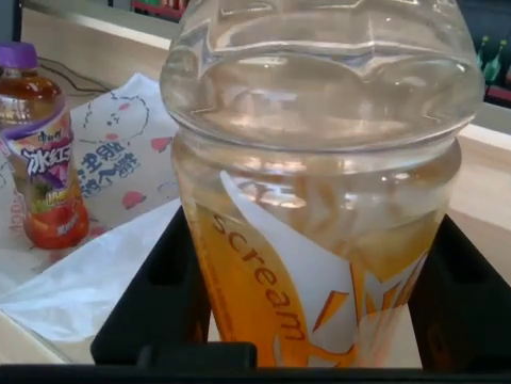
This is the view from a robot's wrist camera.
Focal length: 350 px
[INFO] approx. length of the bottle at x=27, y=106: 201 millimeters
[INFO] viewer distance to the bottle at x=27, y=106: 286 millimeters
